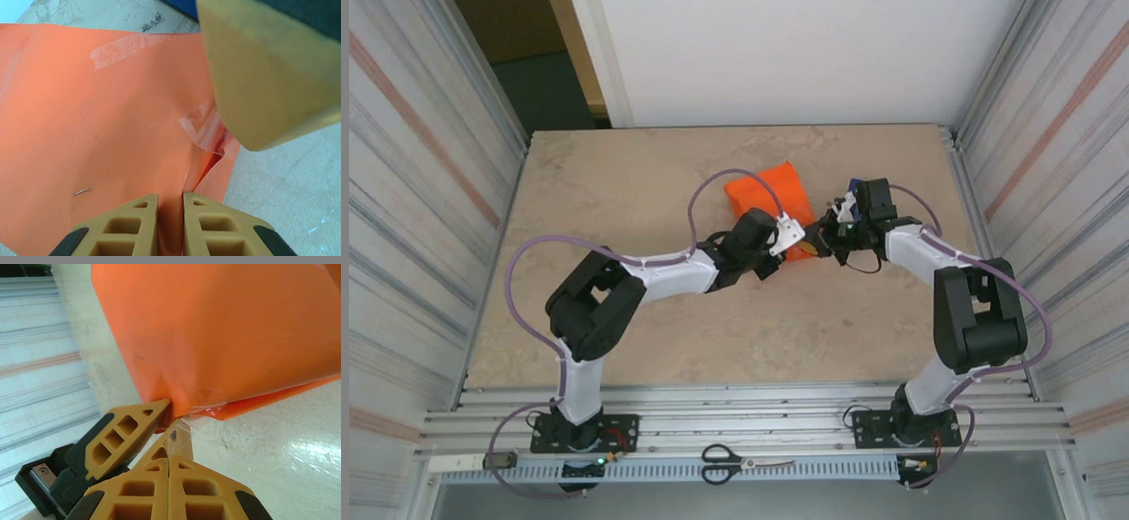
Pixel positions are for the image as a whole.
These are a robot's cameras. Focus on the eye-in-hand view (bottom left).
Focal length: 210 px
camera proximity the surface at 104,402 vs the surface at 294,449: The surface at 294,449.
viewer distance to the surface at 74,358: 0.743 meters.
estimated 3D distance, the surface at 155,456 to the surface at 81,336: 0.581 meters.
estimated depth of the surface at 155,456: 0.123 meters.
the surface at 11,504 depth: 0.637 meters.
viewer distance to the surface at 81,336: 0.610 meters.
direct distance the surface at 74,358–the surface at 29,434: 0.286 meters.
estimated depth of the surface at 29,434: 0.668 meters.
